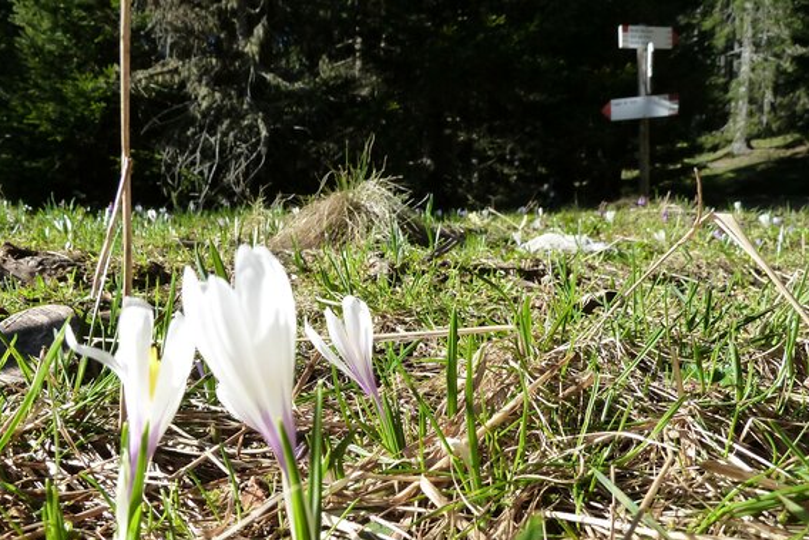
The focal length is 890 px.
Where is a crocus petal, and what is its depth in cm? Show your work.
Position in the image: (248, 339)
Edge pixels: (239, 248), (282, 462)
Size in the image = sqrt((282 - 239)^2 + (462 - 248)^2) = 218 px
Physical size: about 5.5 cm
Depth = focal length * physical size / size in the image = 890 * 5.5 / 218 = 22.5 cm
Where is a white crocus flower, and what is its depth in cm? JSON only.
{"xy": [143, 401], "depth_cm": 23.9}
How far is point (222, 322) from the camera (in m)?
0.220
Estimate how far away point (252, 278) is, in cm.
22.2
